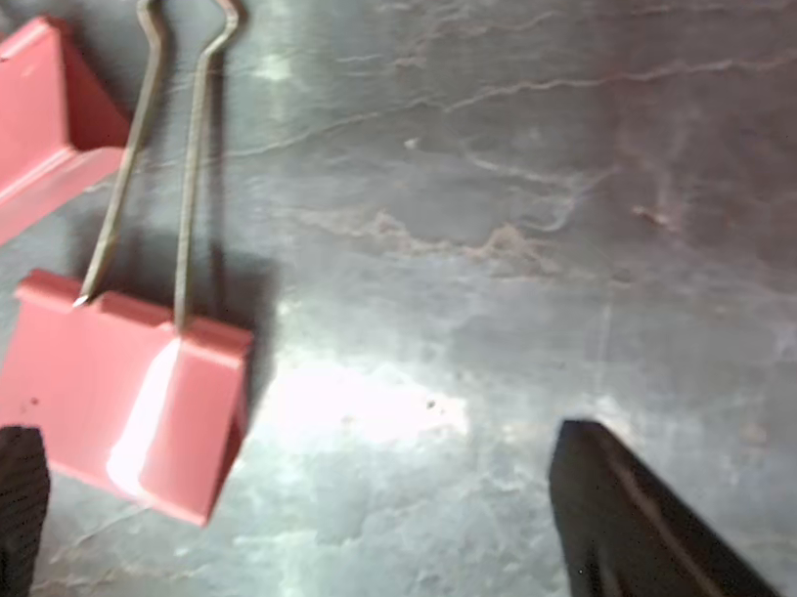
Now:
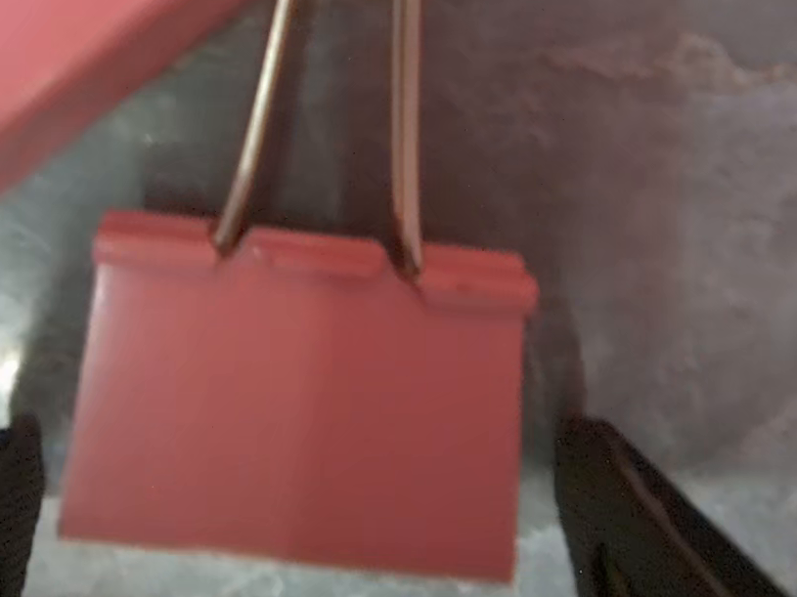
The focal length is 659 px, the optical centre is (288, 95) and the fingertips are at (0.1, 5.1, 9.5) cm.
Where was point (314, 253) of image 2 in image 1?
[130, 312]
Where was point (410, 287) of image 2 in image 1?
[173, 340]
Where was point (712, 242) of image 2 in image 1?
[405, 350]
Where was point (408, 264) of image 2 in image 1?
[174, 327]
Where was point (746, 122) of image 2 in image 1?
[422, 275]
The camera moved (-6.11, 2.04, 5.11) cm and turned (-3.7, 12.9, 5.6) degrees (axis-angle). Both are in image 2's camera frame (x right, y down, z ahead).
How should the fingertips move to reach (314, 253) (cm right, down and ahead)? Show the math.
Same point in image 1: (130, 312)
Lens distortion: small
Without the rotation = (130, 312) rotated by (3.7, -12.9, -5.6) degrees = (-11, 304)
Shift in x = -11 - 314 = -325 px
Pixels from centre = -11 - 288 = -299 px
Depth = (focal length * move right - pixels from centre * move ahead) / shift = (659 * (-6.11) - (-299) * 5.11) / (-325) = (-4026.49 - (-1527.89)) / (-325) = -2498.6 / (-325) = 7.7 cm
Right of the camera = (x - centre x) * depth / focal length = (314 - 288) * 7.7 / 659 = 0.3 cm
Down from the camera = (y - centre y) * depth / focal length = (253 - 95) * 7.7 / 659 = 1.8 cm
From the fingertips = (right, down, depth) - fingertips = (0.3, 1.8, 7.7) - (0.1, 5.1, 9.5) = (0.2, -3.3, -1.8) cm
Is that point where the fingertips would close? no
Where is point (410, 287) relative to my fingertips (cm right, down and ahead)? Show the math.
Same point in image 1: (173, 340)
Lens distortion: small
Without the rotation = (173, 340) rotated by (3.7, -12.9, -5.6) degrees = (40, 324)
Shift in x = 40 - 410 = -370 px
Pixels from centre = 40 - 288 = -248 px
Depth = (focal length * move right - pixels from centre * move ahead) / shift = (659 * (-6.11) - (-248) * 5.11) / (-370) = (-4026.49 - (-1267.28)) / (-370) = -2759.21 / (-370) = 7.5 cm
Right of the camera: about 1.4 cm
Down from the camera: about 2.0 cm
From the fingertips = (right, down, depth) - fingertips = (1.4, 2.0, 7.5) - (0.1, 5.1, 9.5) = (1.3, -3.1, -2.0) cm
Is that point where the fingertips would close? no
